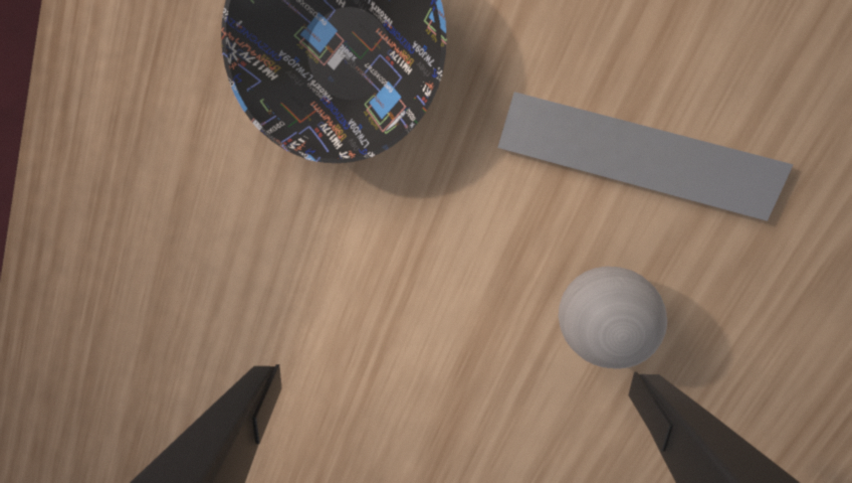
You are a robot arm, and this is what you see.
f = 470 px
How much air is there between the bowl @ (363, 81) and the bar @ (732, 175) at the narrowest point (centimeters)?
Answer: 4.4 cm
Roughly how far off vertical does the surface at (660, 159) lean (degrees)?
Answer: 90°
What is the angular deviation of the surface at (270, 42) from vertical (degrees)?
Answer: 48°
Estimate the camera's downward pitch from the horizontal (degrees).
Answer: 74°
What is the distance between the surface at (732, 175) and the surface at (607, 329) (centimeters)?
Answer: 10.2 cm
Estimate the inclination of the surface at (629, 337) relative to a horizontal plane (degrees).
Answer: 8°
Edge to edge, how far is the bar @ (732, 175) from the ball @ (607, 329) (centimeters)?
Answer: 4.3 cm
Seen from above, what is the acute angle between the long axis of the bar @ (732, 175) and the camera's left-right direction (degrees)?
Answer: 15°
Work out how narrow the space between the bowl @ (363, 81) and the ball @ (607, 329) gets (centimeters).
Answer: 11.1 cm
